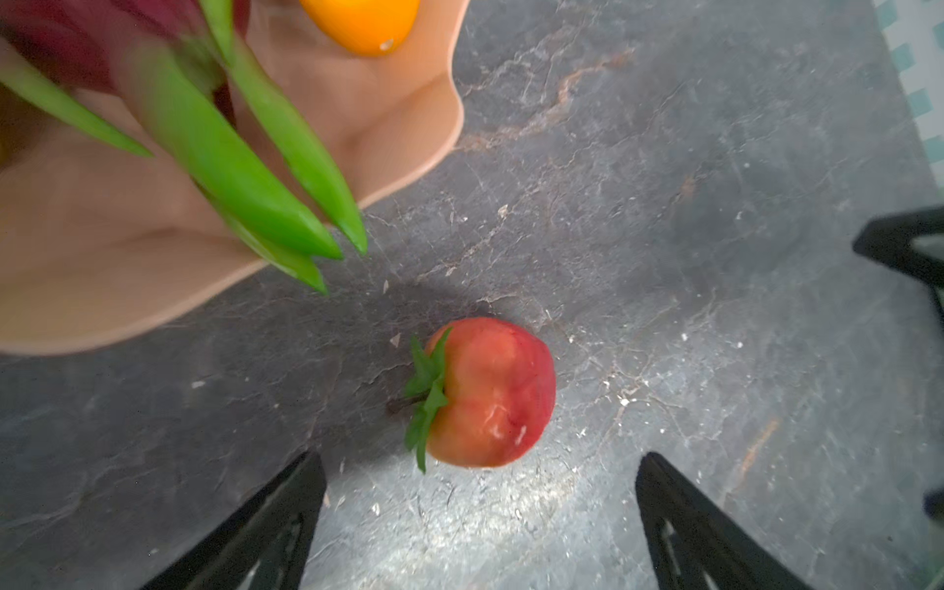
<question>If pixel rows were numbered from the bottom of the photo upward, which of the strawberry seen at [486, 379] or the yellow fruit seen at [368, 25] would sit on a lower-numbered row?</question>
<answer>The strawberry</answer>
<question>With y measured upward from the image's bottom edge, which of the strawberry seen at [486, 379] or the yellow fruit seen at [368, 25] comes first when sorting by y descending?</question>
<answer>The yellow fruit</answer>
